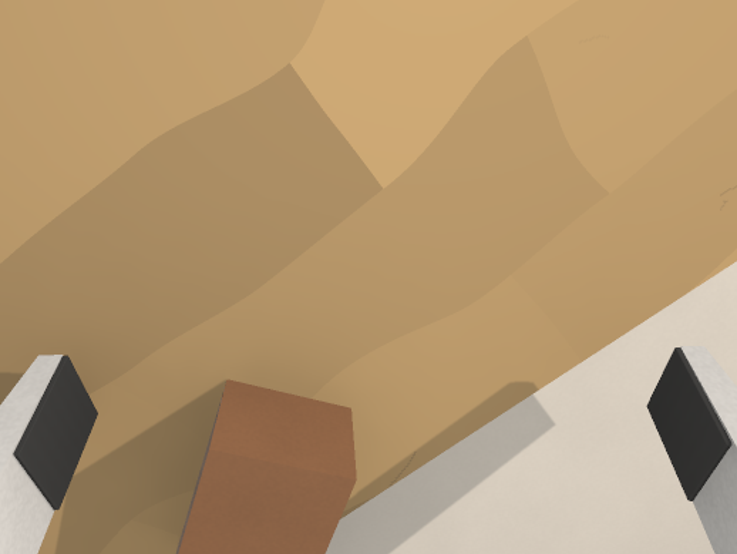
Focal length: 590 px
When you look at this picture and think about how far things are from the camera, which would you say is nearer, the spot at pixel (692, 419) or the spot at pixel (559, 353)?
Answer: spot at pixel (692, 419)
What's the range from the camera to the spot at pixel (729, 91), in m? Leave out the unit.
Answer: 0.098
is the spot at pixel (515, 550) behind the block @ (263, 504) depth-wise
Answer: Yes.
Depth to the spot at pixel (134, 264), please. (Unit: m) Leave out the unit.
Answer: 0.103
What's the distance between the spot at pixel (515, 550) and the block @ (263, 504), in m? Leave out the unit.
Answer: 0.071
